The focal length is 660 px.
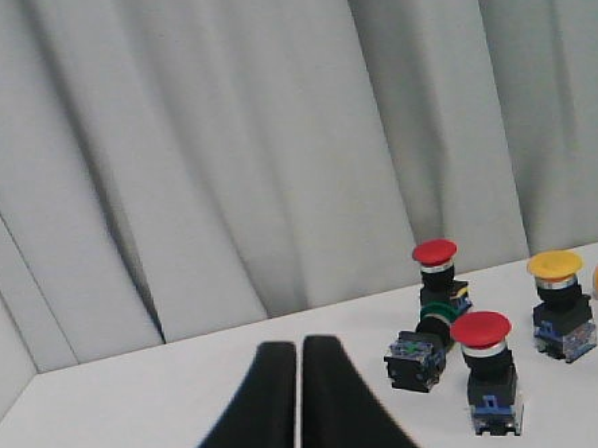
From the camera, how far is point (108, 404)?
63.4cm

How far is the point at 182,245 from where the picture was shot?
2.199 feet

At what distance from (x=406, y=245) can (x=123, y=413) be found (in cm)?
31.4

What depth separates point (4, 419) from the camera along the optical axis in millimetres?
666

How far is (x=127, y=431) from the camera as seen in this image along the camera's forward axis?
58.4 cm

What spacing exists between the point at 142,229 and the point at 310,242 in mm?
169

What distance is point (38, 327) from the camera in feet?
2.328

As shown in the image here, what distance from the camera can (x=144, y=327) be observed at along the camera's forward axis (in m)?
0.711

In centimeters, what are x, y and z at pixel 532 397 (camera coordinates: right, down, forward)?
(16.7, 12.4, 47.3)

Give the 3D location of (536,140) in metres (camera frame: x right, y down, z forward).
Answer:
(0.230, -0.081, 0.634)

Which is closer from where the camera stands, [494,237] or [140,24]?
[140,24]

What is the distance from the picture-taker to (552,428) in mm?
438

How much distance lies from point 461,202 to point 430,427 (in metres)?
0.247

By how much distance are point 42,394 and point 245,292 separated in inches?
9.13

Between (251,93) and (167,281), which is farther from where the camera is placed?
(167,281)

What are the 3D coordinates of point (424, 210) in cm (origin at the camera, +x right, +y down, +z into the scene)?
(12.9, -1.4, 67.2)

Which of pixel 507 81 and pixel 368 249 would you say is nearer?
pixel 507 81

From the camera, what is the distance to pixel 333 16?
1.902ft

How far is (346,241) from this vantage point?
66.9 centimetres

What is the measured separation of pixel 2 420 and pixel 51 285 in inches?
5.40

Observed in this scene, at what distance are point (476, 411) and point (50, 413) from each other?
41.7cm
